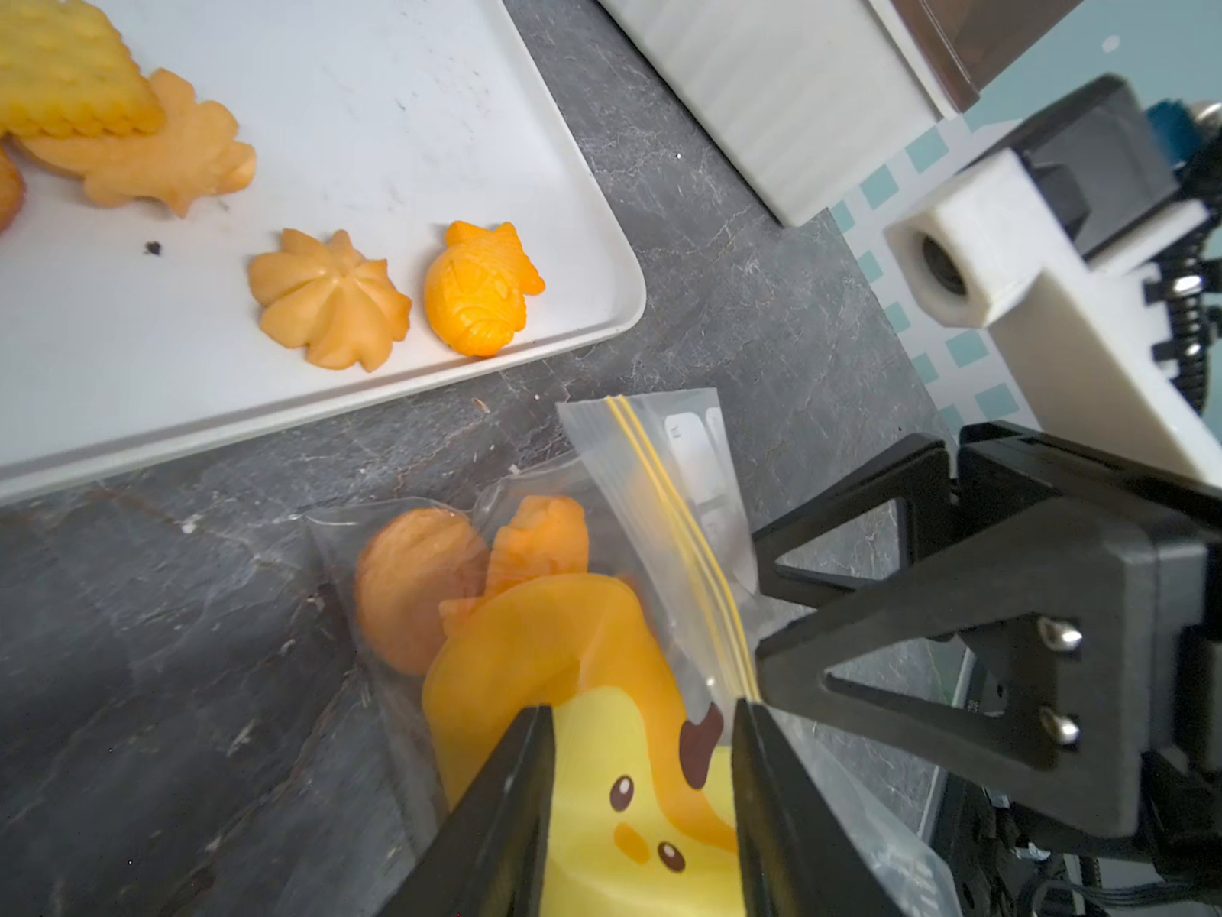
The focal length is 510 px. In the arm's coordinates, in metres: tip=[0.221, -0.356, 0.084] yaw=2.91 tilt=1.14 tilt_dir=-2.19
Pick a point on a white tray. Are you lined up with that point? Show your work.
White tray: pixel (89, 358)
Spot straight below the gripper: (478, 746)
Gap right in the picture ≈ -0.108 m
Gap up in the picture ≈ 0.071 m
Picture right, in the arm's axes = (cos(yaw), sin(yaw)) = (cos(2.91), sin(2.91)) = (-0.973, 0.230)
Picture up, in the arm's axes = (-sin(yaw), cos(yaw)) = (-0.230, -0.973)
Move = gap right · picture right + gap up · picture up = -0.108 · (-0.973, 0.230) + 0.071 · (-0.230, -0.973) = (0.089, -0.094) m
New position = tip + move = (0.221, -0.356) + (0.089, -0.094) = (0.310, -0.450) m
Length of the move = √(0.089² + (-0.094)²) = 0.129 m
Lined up (within 0.02 m)? 0.129 ≥ 0.02, so no
